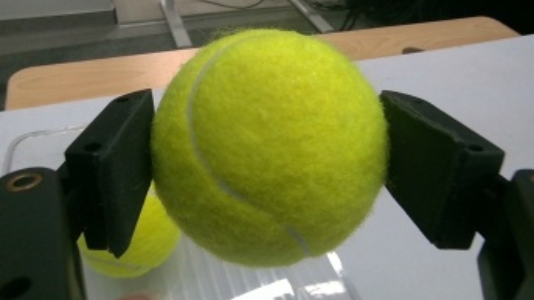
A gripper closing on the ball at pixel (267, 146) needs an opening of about 6.8cm.
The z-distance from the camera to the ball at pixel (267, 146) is 8.4cm.
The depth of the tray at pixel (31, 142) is 21.0cm.
